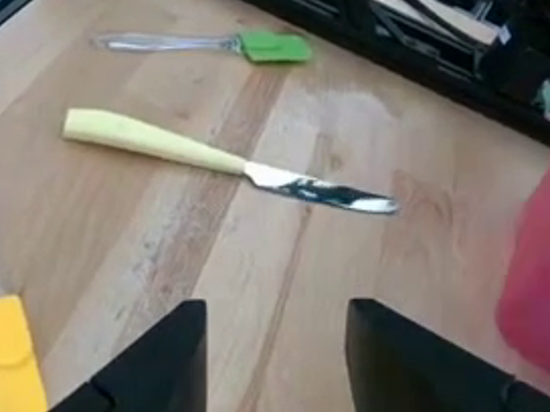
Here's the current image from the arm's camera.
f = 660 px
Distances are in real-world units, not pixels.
The spot at (215, 410) and the spot at (116, 344) are 52 mm apart.
Comparing the spot at (215, 410) with the spot at (385, 190), the object at greater depth is the spot at (385, 190).
The camera is separated from the spot at (457, 184) by 479 mm.
The camera depth at the spot at (5, 95) is 362 mm.
In camera coordinates, the spot at (419, 243) has a depth of 419 mm.
The direct distance between the spot at (419, 243) and the spot at (457, 184) works out to 82 mm.
distance from the spot at (385, 190) to the spot at (395, 152) is roughly 46 mm
Ranking the spot at (395, 152) and the spot at (116, 344) by depth, the farther comes out as the spot at (395, 152).
